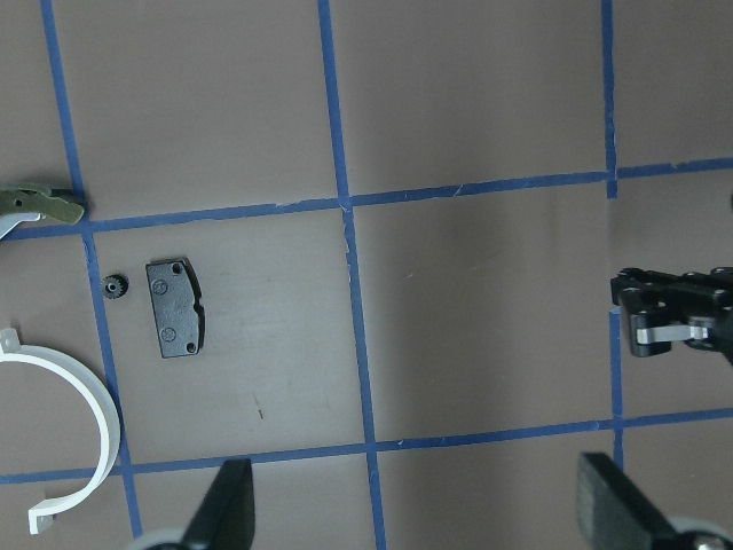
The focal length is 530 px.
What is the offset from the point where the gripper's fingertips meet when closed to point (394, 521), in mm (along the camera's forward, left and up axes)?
(371, -13, -187)

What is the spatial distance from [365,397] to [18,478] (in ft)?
1.163

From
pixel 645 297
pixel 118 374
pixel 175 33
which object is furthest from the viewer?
pixel 118 374

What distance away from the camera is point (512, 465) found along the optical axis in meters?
0.522

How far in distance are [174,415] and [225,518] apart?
1.424ft

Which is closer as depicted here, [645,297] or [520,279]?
[645,297]

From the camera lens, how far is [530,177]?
481 mm

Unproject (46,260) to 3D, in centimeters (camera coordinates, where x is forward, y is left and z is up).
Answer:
(49.2, 30.0, 1.5)

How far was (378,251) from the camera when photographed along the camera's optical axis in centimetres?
49.1

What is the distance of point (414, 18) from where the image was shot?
46.0 cm

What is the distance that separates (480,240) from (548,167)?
0.088 meters

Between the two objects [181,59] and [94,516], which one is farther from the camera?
[94,516]

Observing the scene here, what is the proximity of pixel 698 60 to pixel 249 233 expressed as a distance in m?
0.428

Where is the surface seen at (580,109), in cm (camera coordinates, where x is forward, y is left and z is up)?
(47.2, -18.7, 14.9)

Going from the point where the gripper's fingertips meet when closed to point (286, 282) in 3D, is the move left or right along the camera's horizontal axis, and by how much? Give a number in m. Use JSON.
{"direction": "left", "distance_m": 0.090}

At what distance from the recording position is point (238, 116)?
0.473 metres

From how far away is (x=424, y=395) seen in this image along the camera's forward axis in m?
0.512

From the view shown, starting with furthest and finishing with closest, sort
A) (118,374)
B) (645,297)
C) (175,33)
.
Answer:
(118,374) > (175,33) > (645,297)

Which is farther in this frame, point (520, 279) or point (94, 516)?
point (94, 516)

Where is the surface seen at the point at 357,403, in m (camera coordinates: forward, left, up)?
(0.513, 0.011, -0.122)

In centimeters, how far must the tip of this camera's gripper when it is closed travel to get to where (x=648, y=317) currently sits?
20.7

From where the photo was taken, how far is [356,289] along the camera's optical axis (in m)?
0.496

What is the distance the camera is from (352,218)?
486 millimetres

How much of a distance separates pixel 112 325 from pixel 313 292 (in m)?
0.192

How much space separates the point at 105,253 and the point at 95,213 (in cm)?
3.7

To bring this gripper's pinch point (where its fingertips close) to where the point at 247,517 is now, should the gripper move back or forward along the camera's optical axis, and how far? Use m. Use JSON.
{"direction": "back", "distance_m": 0.021}

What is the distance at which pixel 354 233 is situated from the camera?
488mm
